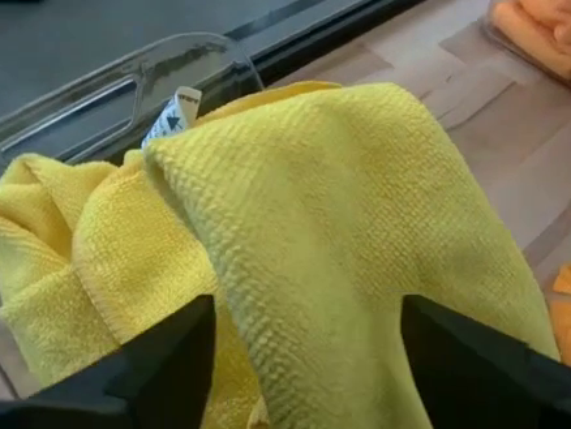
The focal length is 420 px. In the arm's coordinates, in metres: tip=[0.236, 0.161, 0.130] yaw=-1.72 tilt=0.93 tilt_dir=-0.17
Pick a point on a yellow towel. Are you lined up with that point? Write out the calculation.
Yellow towel: pixel (336, 219)
Going straight down, the gripper lands at: (311, 312)
Gap right in the image ≈ 0.005 m
Gap up in the image ≈ 0.018 m
Image right, in the arm's axes = (cos(yaw), sin(yaw)) = (cos(-1.72), sin(-1.72)) = (-0.149, -0.989)
Image up, in the arm's axes = (-sin(yaw), cos(yaw)) = (0.989, -0.149)
Move = gap right × image right + gap up × image up = 0.005 × (-0.149, -0.989) + 0.018 × (0.989, -0.149) = (0.017, -0.008) m
Target = tip + move = (0.236, 0.161) + (0.017, -0.008) = (0.253, 0.153) m
Distance to move = √(0.017² + (-0.008)²) = 0.019 m
Lined up (within 0.02 m)? 0.019 < 0.02, so yes
